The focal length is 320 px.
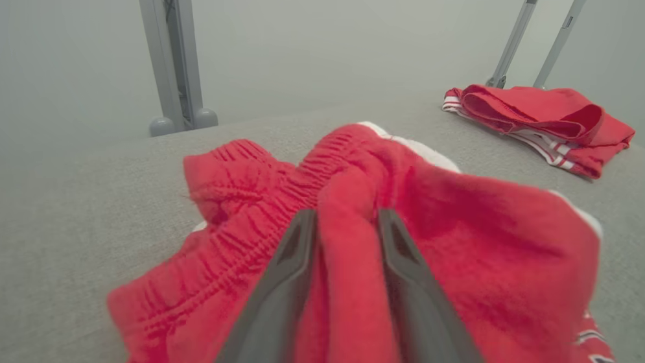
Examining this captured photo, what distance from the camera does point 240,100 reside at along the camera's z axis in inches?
25.38

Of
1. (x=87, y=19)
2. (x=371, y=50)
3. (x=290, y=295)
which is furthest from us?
(x=371, y=50)

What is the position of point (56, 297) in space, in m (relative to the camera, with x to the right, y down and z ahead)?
(-0.117, 0.051, 0.144)

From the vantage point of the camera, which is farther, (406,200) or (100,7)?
(100,7)

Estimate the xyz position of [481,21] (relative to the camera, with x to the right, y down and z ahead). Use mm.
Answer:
(448, -452, 873)

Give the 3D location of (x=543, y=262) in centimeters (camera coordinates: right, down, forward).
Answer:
(6.2, 2.3, 8.3)

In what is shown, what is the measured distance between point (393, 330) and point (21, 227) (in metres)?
0.209

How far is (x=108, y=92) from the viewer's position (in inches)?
20.13

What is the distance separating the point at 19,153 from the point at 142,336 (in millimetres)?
540

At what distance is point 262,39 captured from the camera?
1.974ft

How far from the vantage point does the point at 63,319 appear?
0.136 m

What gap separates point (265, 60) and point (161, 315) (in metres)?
0.586

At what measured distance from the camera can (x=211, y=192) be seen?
0.423 feet

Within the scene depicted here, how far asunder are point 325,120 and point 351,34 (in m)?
0.436

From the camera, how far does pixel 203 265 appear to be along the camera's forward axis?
0.118m

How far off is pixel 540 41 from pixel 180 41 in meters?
1.033

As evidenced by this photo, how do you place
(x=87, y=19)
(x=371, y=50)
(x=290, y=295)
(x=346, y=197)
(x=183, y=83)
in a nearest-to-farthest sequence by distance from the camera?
(x=290, y=295)
(x=346, y=197)
(x=87, y=19)
(x=183, y=83)
(x=371, y=50)

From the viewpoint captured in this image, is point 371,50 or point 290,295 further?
point 371,50

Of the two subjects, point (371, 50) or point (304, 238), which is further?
point (371, 50)

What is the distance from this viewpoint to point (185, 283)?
0.379 feet

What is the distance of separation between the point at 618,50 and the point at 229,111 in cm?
97.1

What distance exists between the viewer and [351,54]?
0.712m

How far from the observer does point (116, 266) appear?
161mm
